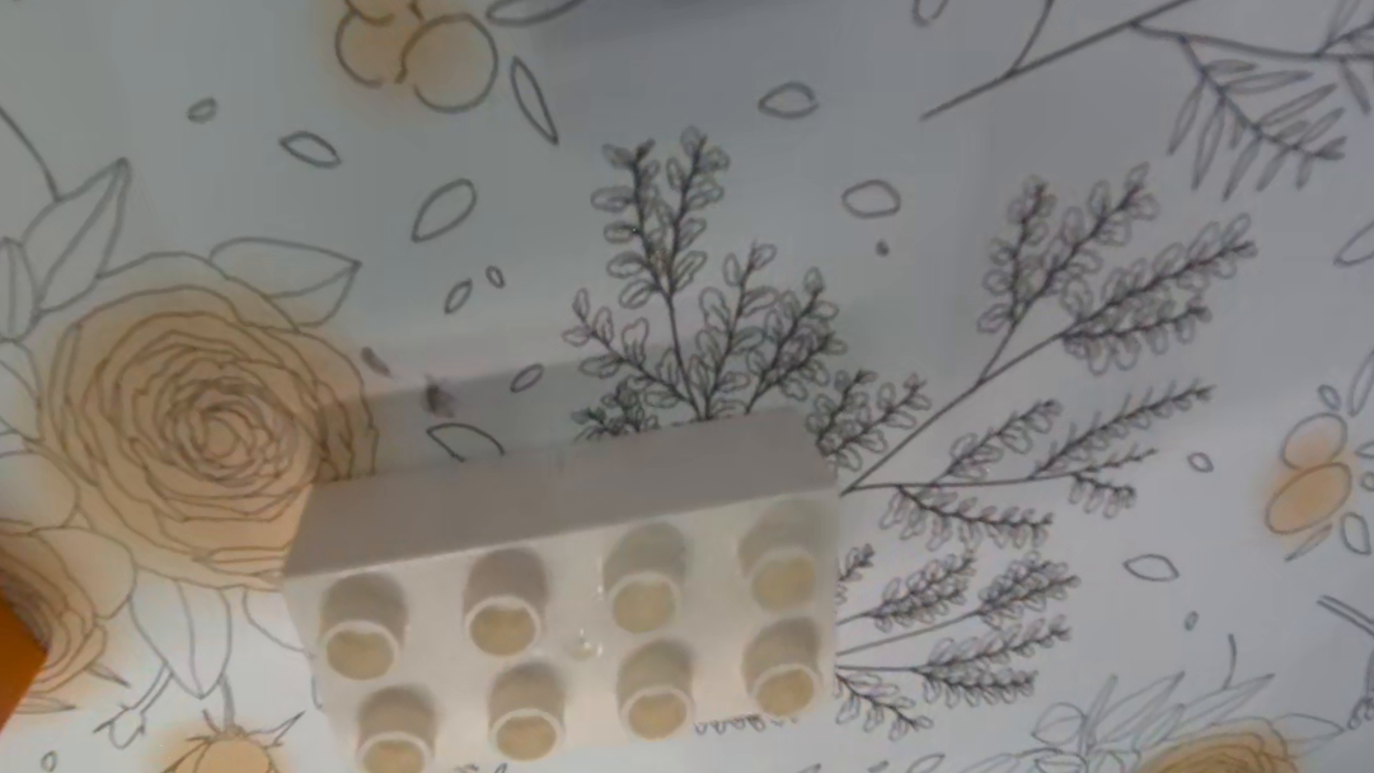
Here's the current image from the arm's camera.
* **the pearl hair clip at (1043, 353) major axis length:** Not in view
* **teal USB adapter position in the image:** Teal USB adapter not visible
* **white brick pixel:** (567, 610)
